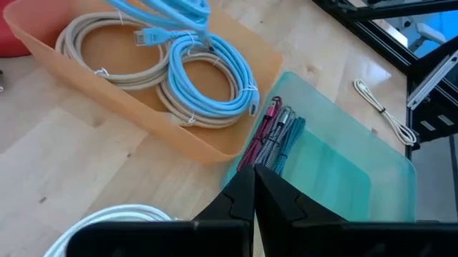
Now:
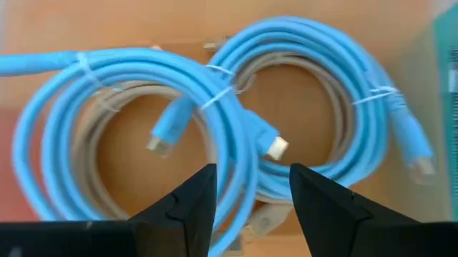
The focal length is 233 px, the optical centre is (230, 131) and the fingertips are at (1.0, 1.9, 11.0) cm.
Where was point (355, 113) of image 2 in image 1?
[238, 93]
